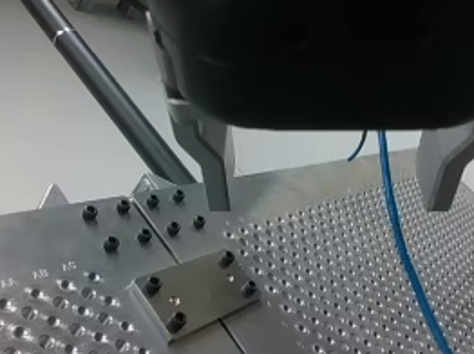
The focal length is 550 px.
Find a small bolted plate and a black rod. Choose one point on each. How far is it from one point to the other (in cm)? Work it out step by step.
Small bolted plate: at (203, 289), depth ≈ 39.9 cm
Black rod: at (165, 167), depth ≈ 54.8 cm
Difference across the image ≈ 10.9 cm
Depth difference = 54.8 − 39.9 = 14.9 cm
Distance = √(difference across the image² + depth difference²) = √(10.9² + 14.9²) = 18.5 cm
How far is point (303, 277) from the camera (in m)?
0.492
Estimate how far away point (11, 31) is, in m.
1.794
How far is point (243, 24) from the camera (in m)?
0.076
